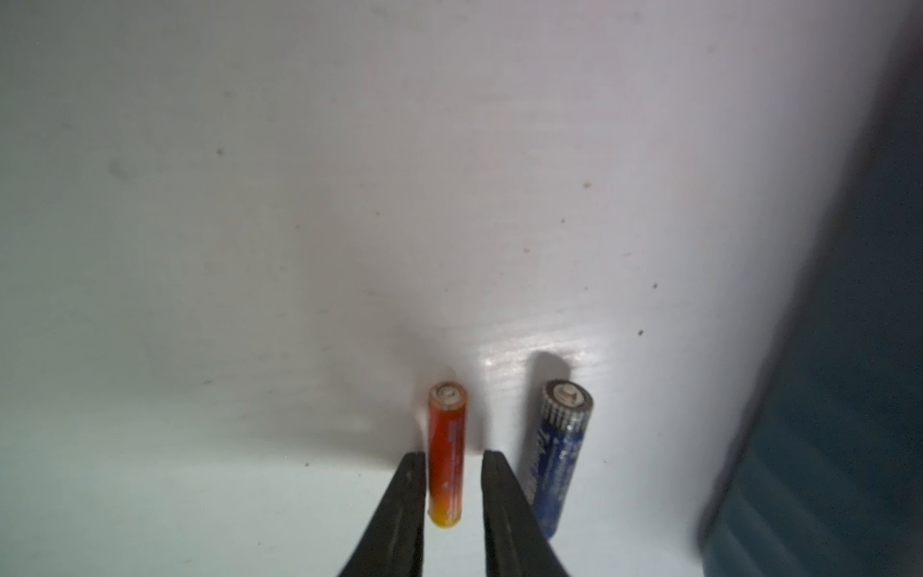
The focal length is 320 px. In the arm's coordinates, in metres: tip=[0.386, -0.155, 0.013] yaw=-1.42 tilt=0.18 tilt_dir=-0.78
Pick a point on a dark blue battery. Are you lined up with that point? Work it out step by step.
Dark blue battery: at (559, 450)
Spot straight below the gripper: (458, 468)
Gap right in the image ≈ 0.027 m
Gap up in the image ≈ 0.011 m
Image right, in the arm's axes = (cos(yaw), sin(yaw)) = (cos(-1.42), sin(-1.42)) = (0.150, -0.989)
Image up, in the arm's axes = (-sin(yaw), cos(yaw)) = (0.989, 0.150)
Move = gap right × image right + gap up × image up = 0.027 × (0.150, -0.989) + 0.011 × (0.989, 0.150) = (0.015, -0.025) m
Goal = tip + move = (0.386, -0.155) + (0.015, -0.025) = (0.401, -0.180) m
Distance to move = √(0.015² + (-0.025)²) = 0.029 m
Lined up (within 0.02 m)? 0.029 ≥ 0.02, so no
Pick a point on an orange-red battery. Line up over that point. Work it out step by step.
Orange-red battery: at (447, 450)
Spot straight below the gripper: (458, 468)
Gap right in the image ≈ -0.003 m
Gap up in the image ≈ 0.012 m
Image right, in the arm's axes = (cos(yaw), sin(yaw)) = (cos(-1.42), sin(-1.42)) = (0.150, -0.989)
Image up, in the arm's axes = (-sin(yaw), cos(yaw)) = (0.989, 0.150)
Move = gap right × image right + gap up × image up = -0.003 × (0.150, -0.989) + 0.012 × (0.989, 0.150) = (0.011, 0.005) m
Goal = tip + move = (0.386, -0.155) + (0.011, 0.005) = (0.397, -0.150) m
Distance to move = √(0.011² + 0.005²) = 0.012 m
Lined up before the move (within 0.02 m)? 0.012 < 0.02, so yes
